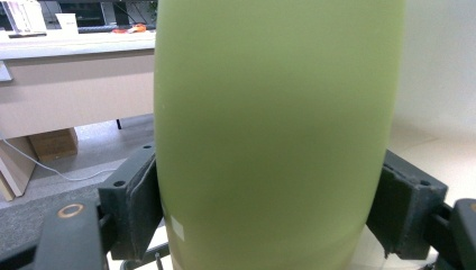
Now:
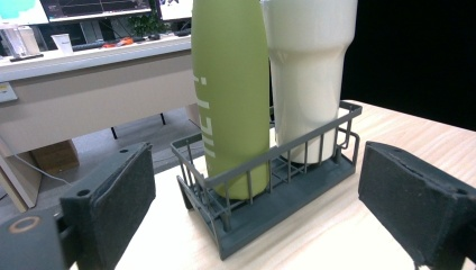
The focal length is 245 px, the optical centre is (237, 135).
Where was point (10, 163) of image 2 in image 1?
[0, 147]
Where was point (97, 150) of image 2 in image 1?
[98, 139]
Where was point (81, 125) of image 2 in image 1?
[80, 114]
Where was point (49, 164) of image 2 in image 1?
[46, 150]
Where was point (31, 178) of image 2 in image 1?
[23, 164]
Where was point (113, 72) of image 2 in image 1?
[120, 61]
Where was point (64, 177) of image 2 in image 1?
[58, 166]
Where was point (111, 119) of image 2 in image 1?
[113, 111]
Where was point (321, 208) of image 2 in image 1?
out of view
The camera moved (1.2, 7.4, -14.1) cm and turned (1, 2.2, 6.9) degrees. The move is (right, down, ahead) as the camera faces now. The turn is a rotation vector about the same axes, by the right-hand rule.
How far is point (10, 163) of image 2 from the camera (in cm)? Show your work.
Match in image 1: (0, 147)
Lens distortion: small
Corrected for the turn = (0, 147) rotated by (-1, -2.2, -6.9) degrees = (-16, 182)
Shift in x = -16 - 10 = -26 px
Pixels from centre = -16 - 237 = -253 px
Depth = (focal length * move right - pixels from centre * move ahead) / shift = (245 * 1.2 - (-253) * (-14.1)) / (-26) = (294 - 3567.3) / (-26) = -3273.3 / (-26) = 125.9 cm
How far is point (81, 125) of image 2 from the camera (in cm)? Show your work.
Match in image 1: (80, 114)
Lens distortion: small
Corrected for the turn = (80, 114) rotated by (-1, -2.2, -6.9) degrees = (65, 138)
Shift in x = 65 - 81 = -16 px
Pixels from centre = 65 - 237 = -172 px
Depth = (focal length * move right - pixels from centre * move ahead) / shift = (245 * 1.2 - (-172) * (-14.1)) / (-16) = (294 - 2425.2) / (-16) = -2131.2 / (-16) = 133.2 cm
